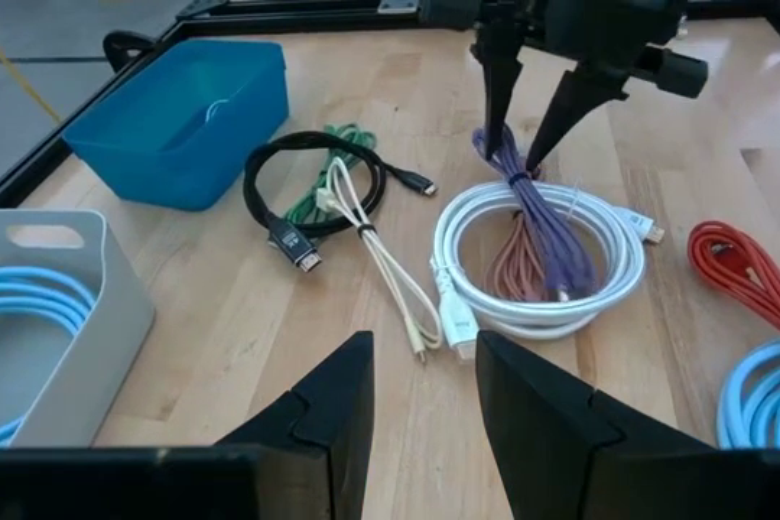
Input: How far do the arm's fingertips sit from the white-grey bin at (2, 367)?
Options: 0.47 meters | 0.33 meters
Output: 0.33 meters
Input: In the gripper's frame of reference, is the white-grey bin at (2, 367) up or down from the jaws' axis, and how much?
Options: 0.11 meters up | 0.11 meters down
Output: 0.11 meters down
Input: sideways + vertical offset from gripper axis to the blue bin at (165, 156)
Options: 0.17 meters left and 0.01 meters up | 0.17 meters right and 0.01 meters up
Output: 0.17 meters left and 0.01 meters up
